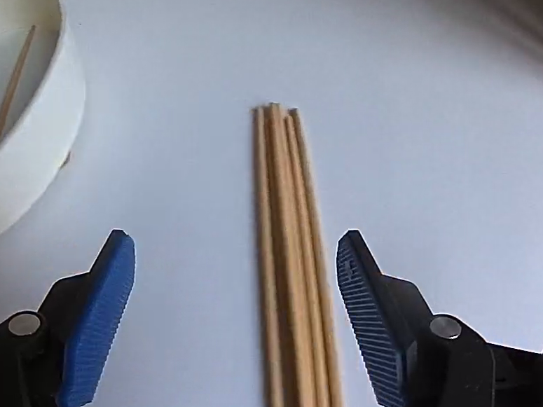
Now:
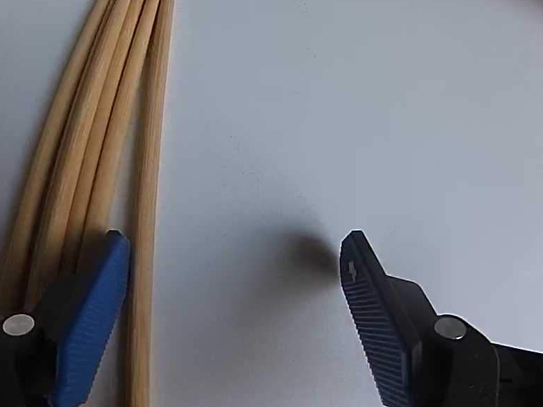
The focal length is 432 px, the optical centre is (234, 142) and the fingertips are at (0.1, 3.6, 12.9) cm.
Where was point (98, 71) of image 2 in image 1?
[284, 211]
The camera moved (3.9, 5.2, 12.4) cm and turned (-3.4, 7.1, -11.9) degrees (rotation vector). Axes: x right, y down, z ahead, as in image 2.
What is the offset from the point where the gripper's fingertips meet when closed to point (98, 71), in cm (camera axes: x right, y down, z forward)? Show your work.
Match in image 1: (284, 211)
Lens distortion: small
With the camera's turn undone = (284, 211) rotated by (3.4, -7.1, 11.9) degrees = (218, 188)
Shift in x = 218 − 98 = 120 px
Pixels from centre = 218 − 234 = -16 px
Depth = (focal length × move right − pixels from centre × move ahead) / shift = (432 × 3.9 − (-16) × 12.4) / 120 = (1684.8 − (-198.4)) / 120 = 1883.2 / 120 = 15.7 cm
Right of the camera ≈ -5.2 cm
Down from the camera ≈ -2.7 cm
Offset = (right, down, depth) − fingertips = (-5.2, -2.7, 15.7) − (0.1, 3.6, 12.9) = (-5.3, -6.3, 2.8) cm
Between the fingers? no
